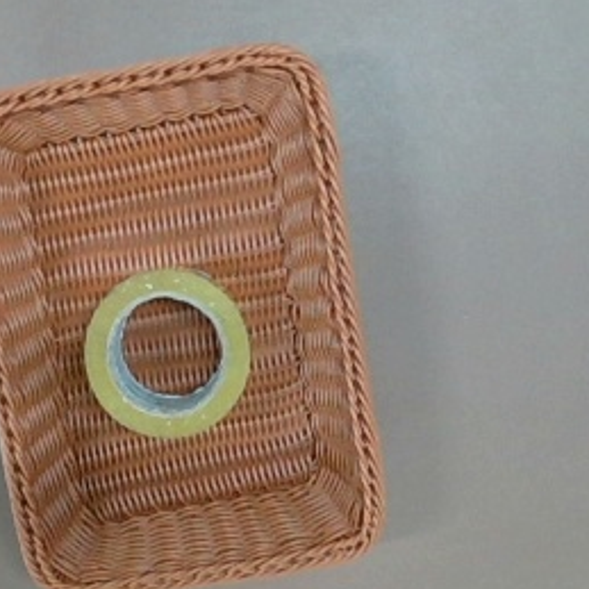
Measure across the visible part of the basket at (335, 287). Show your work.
Actual size ≈ 34.0 cm
Opposite edges: (127, 72), (212, 583)
Apparent size = √((212 − 127)² + (583 − 72)²) = 518 px
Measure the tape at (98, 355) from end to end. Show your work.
Actual size ≈ 11.1 cm
Opposite edges: (168, 269), (168, 437)
Apparent size = 437 − 269 = 168 px
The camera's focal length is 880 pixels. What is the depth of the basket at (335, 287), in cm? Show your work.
Depth = focal length × actual size / apparent size = 880 × 34.0 / 518 = 57.8 cm
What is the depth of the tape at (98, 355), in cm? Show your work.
Depth = focal length × actual size / apparent size = 880 × 11.1 / 168 = 58.1 cm
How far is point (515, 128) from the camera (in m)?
0.603
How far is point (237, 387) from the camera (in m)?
0.585
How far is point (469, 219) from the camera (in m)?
0.613
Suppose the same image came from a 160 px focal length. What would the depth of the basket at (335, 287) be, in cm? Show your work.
Depth = focal length × actual size / apparent size = 160 × 34.0 / 518 = 10.5 cm
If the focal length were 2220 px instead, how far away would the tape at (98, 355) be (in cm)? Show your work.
Depth = focal length × actual size / apparent size = 2220 × 11.1 / 168 = 146.7 cm
